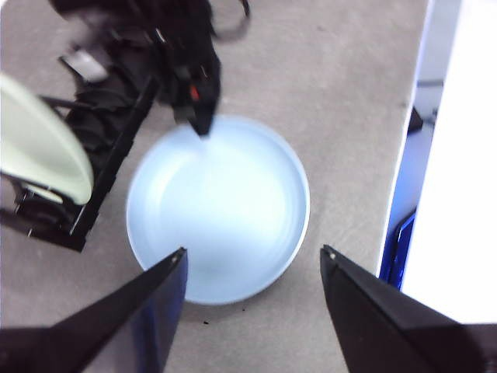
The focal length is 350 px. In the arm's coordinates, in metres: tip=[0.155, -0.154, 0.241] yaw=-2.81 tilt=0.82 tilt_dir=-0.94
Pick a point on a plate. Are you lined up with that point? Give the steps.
Plate: at (223, 196)
Going straight down, the gripper lands at: (330, 311)
Gap right in the picture ≈ -0.103 m
Gap up in the picture ≈ 0.123 m
Picture right, in the arm's axes = (cos(yaw), sin(yaw)) = (cos(-2.81), sin(-2.81)) = (-0.946, -0.326)
Picture up, in the arm's axes = (-sin(yaw), cos(yaw)) = (0.326, -0.946)
Move = gap right × picture right + gap up × picture up = -0.103 × (-0.946, -0.326) + 0.123 × (0.326, -0.946) = (0.138, -0.083) m
New position = tip + move = (0.155, -0.154) + (0.138, -0.083) = (0.293, -0.237) m
Length of the move = √(0.138² + (-0.083)²) = 0.161 m
Lined up (within 0.02 m)? 0.161 ≥ 0.02, so no
